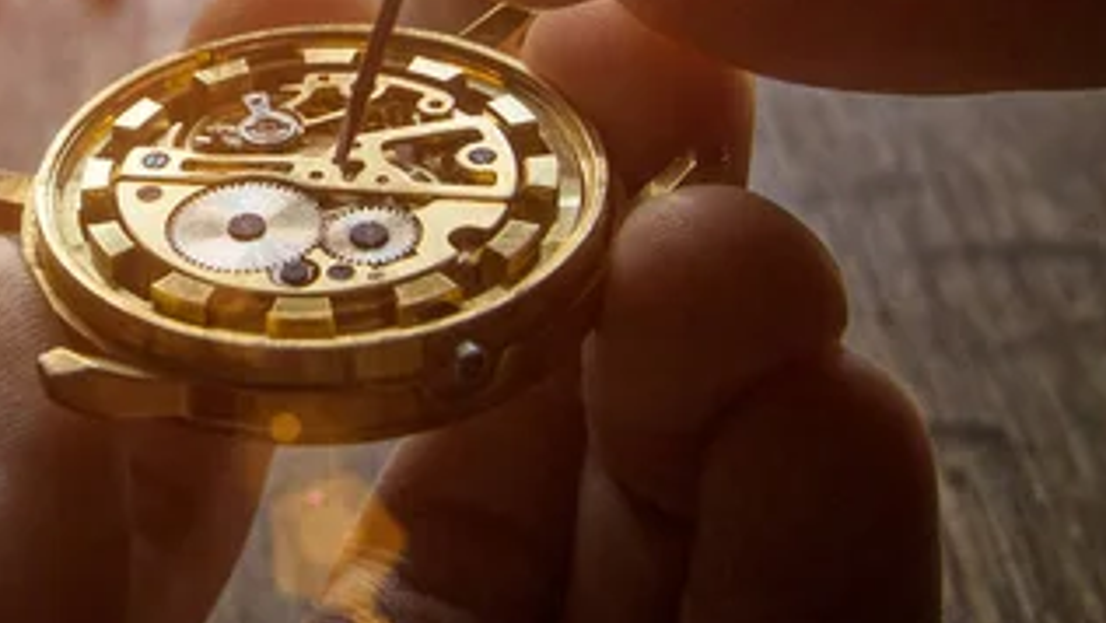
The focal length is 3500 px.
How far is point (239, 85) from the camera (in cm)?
24.7
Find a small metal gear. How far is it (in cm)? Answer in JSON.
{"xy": [246, 225], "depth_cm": 22.7}
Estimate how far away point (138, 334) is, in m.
0.215
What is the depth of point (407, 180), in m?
0.232
